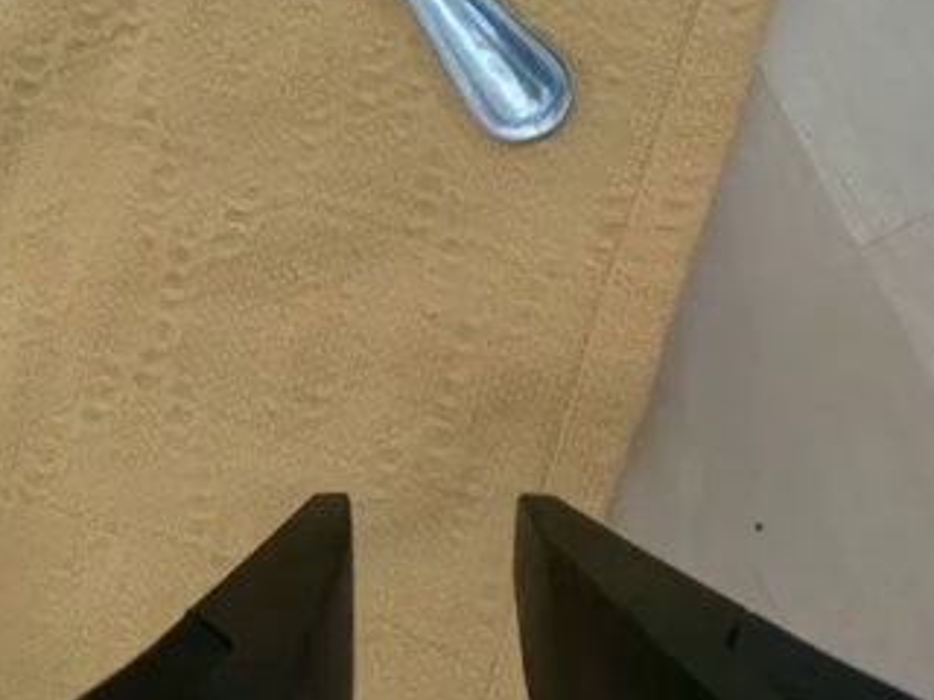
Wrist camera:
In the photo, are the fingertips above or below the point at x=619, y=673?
The fingertips appear above the point at x=619, y=673 in the photo.
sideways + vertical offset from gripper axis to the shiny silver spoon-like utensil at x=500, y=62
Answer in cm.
Go 2.2 centimeters to the right and 5.0 centimeters up.
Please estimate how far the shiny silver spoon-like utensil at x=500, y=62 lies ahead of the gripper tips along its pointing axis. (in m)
About 0.116 meters.
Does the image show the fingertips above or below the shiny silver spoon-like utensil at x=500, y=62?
The fingertips appear below the shiny silver spoon-like utensil at x=500, y=62 in the image.
